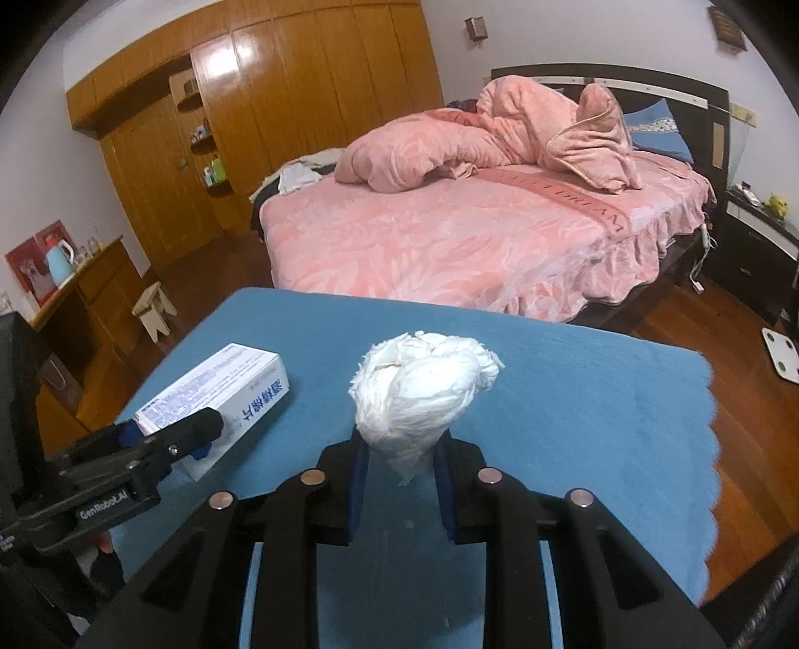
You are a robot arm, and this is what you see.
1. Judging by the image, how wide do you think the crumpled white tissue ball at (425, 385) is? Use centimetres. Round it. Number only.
5
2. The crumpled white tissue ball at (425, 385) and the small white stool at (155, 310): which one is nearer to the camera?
crumpled white tissue ball
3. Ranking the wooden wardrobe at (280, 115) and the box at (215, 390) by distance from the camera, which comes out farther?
wooden wardrobe
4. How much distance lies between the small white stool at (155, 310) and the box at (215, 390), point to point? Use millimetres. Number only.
1843
